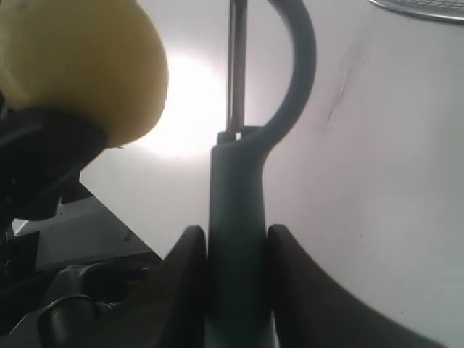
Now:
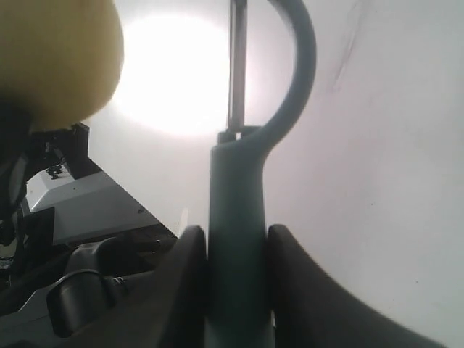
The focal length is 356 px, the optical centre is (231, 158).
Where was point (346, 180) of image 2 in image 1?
[336, 214]
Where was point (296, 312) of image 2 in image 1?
on the gripper
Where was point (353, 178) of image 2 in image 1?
[342, 212]
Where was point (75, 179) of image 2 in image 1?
[63, 204]
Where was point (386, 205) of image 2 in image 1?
[372, 238]
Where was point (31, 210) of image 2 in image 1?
[15, 234]
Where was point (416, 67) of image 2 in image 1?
[400, 113]
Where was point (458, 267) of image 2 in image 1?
[439, 298]
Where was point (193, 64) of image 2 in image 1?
[192, 98]
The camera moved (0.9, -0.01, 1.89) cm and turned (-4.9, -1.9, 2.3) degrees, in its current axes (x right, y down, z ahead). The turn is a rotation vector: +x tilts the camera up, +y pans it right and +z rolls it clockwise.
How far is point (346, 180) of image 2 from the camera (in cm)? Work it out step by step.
Same point in image 1: (336, 214)
Lens distortion: small
With the camera's turn undone = (336, 214) rotated by (4.9, 1.9, -2.3) degrees = (349, 179)
Parallax in x = 349 − 346 = 3 px, too small to triangulate
Depth ≈ 28.1 cm
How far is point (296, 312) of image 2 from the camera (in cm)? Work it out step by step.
Same point in image 1: it moves with the camera, so can't triangulate
Depth ≈ 7.7 cm
